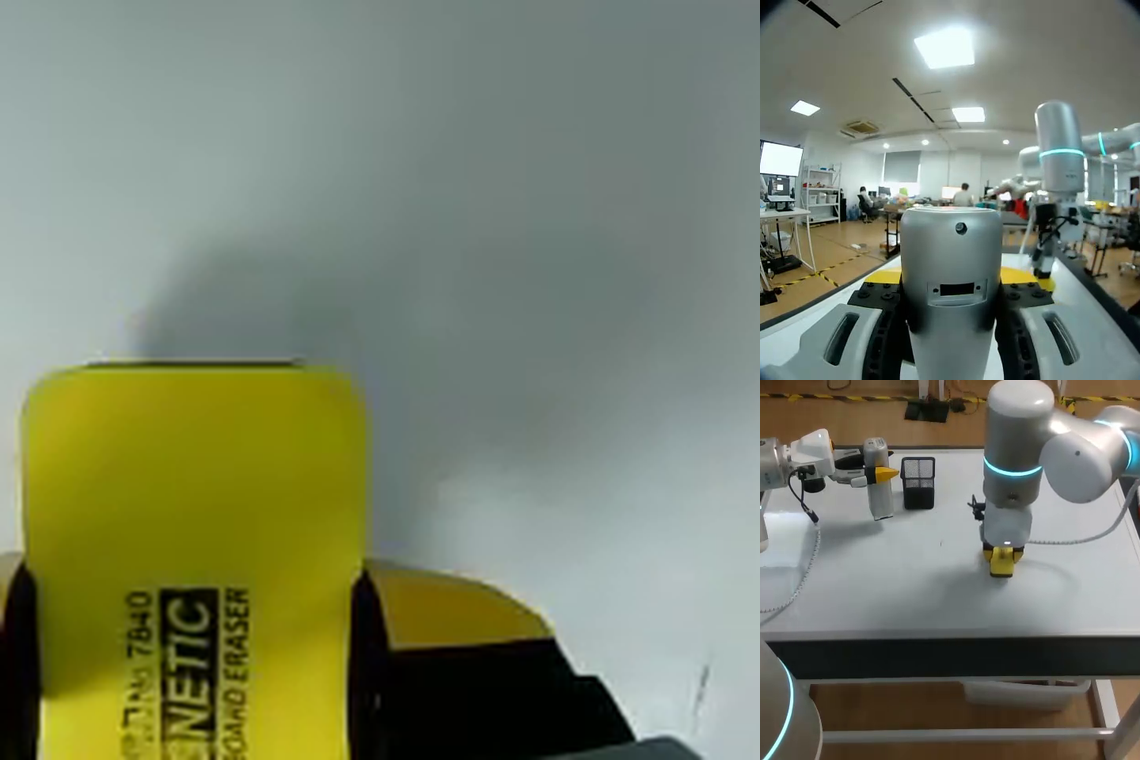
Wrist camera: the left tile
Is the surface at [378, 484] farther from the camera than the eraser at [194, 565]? Yes.
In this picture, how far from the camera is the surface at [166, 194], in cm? Approximately 14.6 cm.
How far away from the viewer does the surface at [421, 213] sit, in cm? Approximately 15.8 cm.
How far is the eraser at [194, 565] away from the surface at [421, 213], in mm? Approximately 90 mm.
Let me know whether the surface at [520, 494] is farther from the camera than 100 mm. Yes.
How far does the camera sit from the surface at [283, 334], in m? Approximately 0.155 m.
